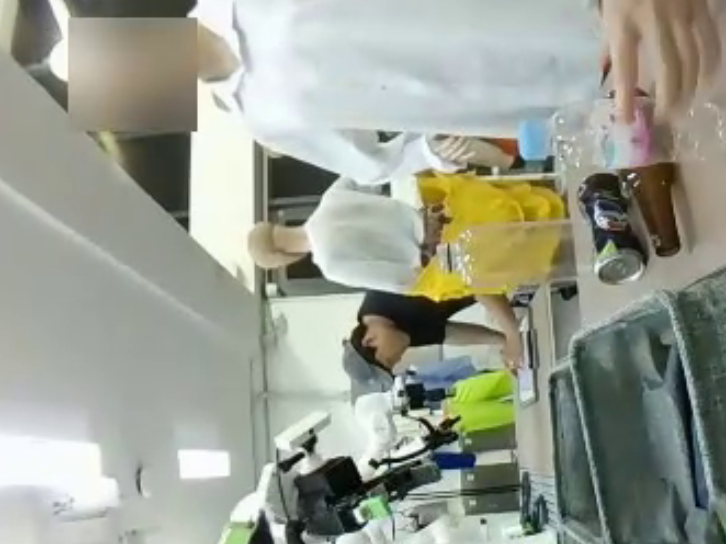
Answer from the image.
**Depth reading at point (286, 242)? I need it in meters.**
2.69 m

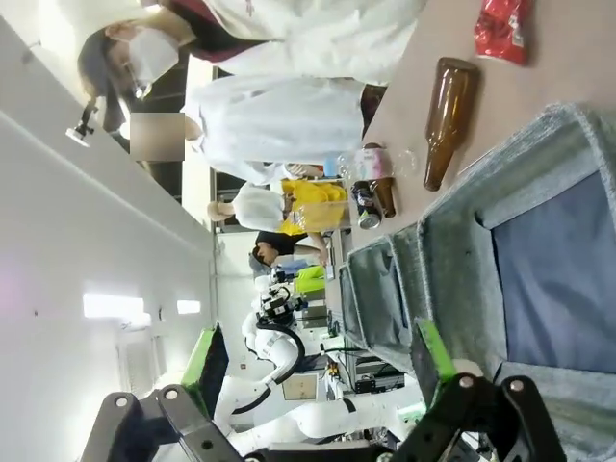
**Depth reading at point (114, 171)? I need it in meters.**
2.76 m

